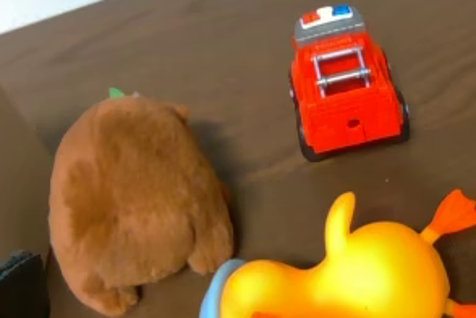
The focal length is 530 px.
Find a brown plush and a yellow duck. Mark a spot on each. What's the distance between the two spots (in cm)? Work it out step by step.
Brown plush: at (138, 197), depth ≈ 24.3 cm
Yellow duck: at (371, 294), depth ≈ 20.2 cm
Difference across the image ≈ 10.6 cm
Depth difference = 24.3 - 20.2 = 4.1 cm
Distance = sqrt(difference across the image^2 + depth difference^2) = sqrt(10.6^2 + 4.1^2) = 11.4 cm
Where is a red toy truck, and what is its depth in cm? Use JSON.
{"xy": [350, 107], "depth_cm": 27.9}
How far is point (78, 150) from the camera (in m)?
0.25
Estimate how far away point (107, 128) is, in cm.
25.1
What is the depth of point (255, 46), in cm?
43.1
